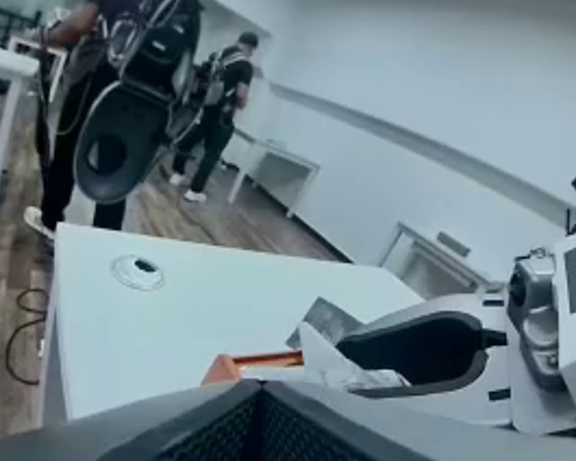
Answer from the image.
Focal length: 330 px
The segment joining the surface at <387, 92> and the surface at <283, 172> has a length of 1.66 metres.
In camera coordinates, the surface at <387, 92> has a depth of 3.22 metres.
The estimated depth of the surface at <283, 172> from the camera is 4.26 metres.
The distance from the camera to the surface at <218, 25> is 4.87 metres.
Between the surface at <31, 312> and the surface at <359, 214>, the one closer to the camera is the surface at <31, 312>.
